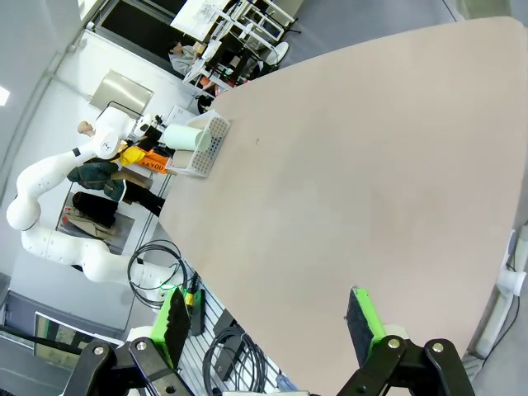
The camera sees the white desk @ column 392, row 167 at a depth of 37.3 centimeters.
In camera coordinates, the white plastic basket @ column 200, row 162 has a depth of 84.0 centimeters.
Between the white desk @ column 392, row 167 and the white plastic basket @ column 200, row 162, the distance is 59.1 centimeters.
